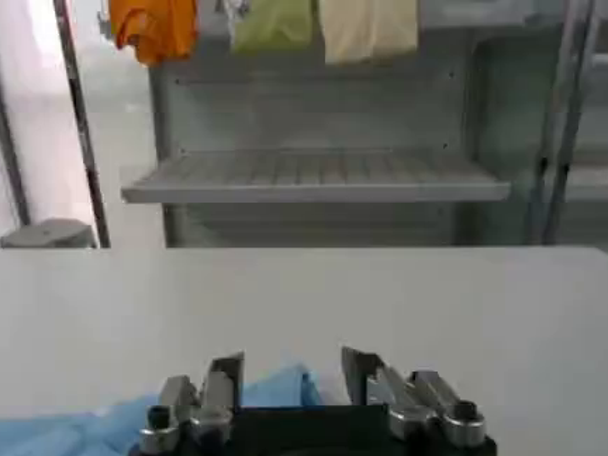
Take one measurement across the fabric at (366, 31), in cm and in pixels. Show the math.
Actual size ≈ 18.9 cm
Endpoints: (323, 31), (417, 31)
Apparent size = 417 − 323 = 94 px
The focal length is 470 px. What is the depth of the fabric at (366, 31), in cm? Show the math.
Distance = focal length × actual size ÷ apparent size = 470 × 18.9 ÷ 94 = 94.5 cm
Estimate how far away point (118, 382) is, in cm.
34.4
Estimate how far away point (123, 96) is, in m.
1.585
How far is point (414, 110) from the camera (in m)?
1.329
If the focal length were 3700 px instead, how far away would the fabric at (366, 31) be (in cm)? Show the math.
Distance = focal length × actual size ÷ apparent size = 3700 × 18.9 ÷ 94 = 743.9 cm
